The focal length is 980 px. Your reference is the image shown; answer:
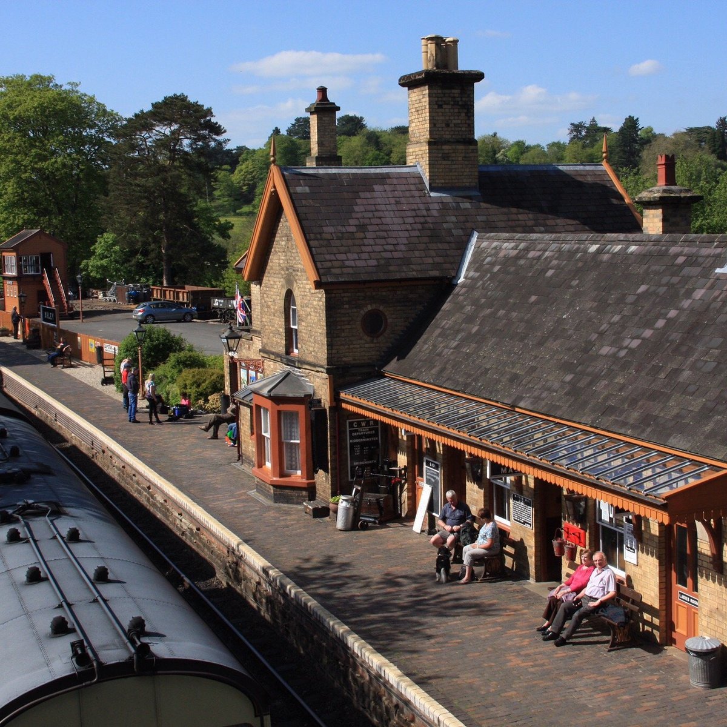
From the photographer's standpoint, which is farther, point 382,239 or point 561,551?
point 382,239

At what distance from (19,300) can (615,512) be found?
48.4 metres

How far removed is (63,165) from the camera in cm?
6675

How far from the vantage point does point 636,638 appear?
11422mm

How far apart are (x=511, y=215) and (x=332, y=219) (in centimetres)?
369

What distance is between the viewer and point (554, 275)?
15359 mm

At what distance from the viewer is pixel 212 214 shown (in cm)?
7138

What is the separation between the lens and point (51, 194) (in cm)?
6769

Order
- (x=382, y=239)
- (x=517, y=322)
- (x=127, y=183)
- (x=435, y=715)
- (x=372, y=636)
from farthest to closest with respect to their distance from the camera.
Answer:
(x=127, y=183)
(x=382, y=239)
(x=517, y=322)
(x=372, y=636)
(x=435, y=715)

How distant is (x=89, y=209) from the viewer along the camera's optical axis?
6975 centimetres

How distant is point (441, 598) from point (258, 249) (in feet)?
30.4

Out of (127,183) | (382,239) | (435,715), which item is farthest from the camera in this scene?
(127,183)

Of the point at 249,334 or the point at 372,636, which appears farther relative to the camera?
the point at 249,334

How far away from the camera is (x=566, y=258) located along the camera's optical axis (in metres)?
15.4

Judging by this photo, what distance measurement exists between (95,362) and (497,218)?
24530mm

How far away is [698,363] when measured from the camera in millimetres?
11344

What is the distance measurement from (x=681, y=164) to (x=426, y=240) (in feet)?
159

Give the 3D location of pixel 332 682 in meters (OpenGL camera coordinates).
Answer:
(-0.36, -3.78, -11.59)

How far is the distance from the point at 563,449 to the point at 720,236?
356 centimetres

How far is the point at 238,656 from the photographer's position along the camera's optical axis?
12.8 m

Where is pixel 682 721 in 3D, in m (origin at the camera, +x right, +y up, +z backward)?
(3.03, -3.39, -9.27)

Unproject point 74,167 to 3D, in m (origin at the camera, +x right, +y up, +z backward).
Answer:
(-20.04, 13.58, -67.69)

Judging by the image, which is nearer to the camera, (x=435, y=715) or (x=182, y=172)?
(x=435, y=715)
